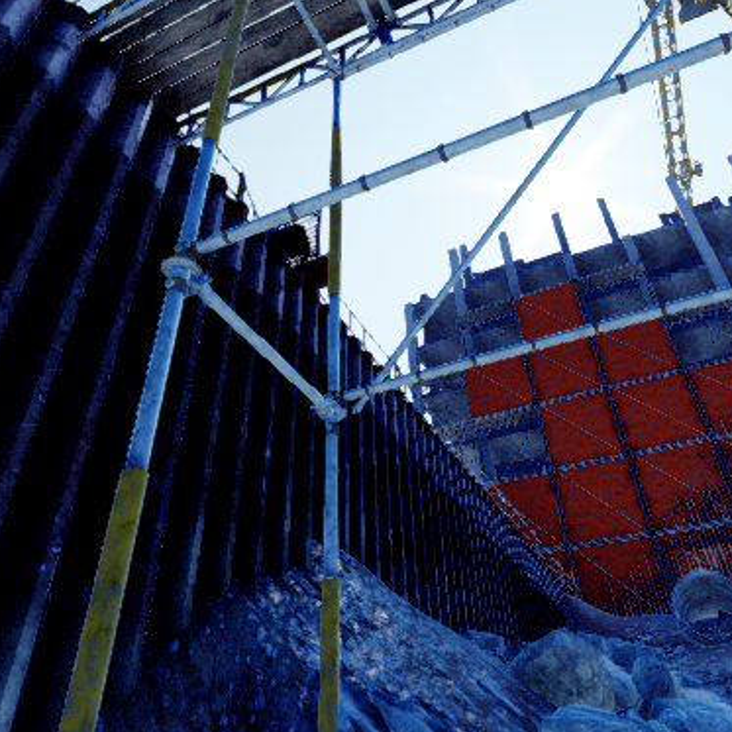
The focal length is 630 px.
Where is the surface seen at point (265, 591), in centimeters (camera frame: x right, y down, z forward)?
(-100, 219, 651)

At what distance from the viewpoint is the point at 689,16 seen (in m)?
41.4

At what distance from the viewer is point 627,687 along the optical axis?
32.7 ft

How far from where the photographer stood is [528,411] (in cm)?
3742

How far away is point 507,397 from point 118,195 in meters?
33.7

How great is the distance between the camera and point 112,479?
205 inches

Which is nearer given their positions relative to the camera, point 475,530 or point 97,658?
point 97,658

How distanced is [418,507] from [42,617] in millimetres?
8020

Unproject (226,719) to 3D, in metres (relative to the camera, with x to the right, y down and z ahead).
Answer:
(-1.02, 2.55, 4.92)

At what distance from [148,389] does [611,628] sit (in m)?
23.2

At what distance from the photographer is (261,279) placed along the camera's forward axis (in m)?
8.28

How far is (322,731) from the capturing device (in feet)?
10.1

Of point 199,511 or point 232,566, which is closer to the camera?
point 199,511

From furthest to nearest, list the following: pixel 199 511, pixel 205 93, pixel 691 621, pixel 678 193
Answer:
pixel 678 193 > pixel 691 621 > pixel 205 93 > pixel 199 511

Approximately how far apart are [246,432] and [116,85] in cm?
408

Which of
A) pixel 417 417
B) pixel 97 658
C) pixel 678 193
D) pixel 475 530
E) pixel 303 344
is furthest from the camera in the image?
pixel 678 193

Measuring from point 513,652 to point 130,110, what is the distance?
10170 millimetres

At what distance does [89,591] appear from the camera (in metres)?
4.74

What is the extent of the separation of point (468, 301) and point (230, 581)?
139 ft

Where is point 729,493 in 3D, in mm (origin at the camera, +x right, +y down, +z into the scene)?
(17931, 6085, 32115)

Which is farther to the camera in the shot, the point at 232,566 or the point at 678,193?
the point at 678,193

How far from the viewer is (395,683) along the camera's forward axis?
5.99 meters

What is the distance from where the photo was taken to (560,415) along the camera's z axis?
35.8 meters
